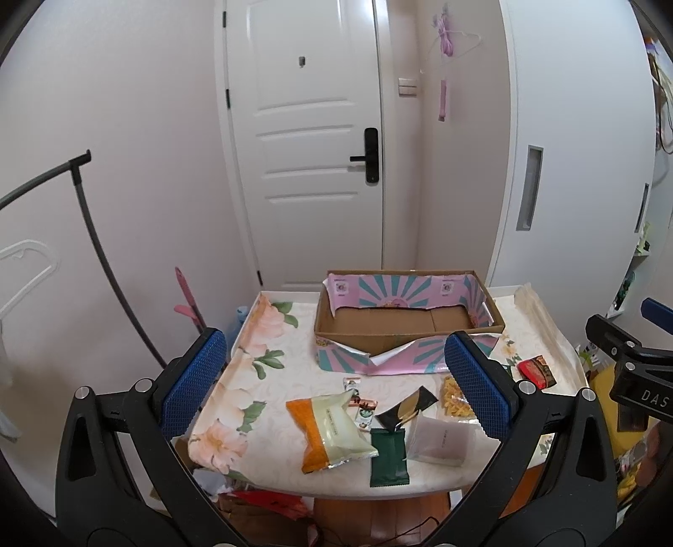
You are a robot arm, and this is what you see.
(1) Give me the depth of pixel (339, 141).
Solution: About 45.6 inches.
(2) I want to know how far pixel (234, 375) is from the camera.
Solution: About 16.5 inches.
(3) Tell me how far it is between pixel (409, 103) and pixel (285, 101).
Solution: About 23.2 inches.
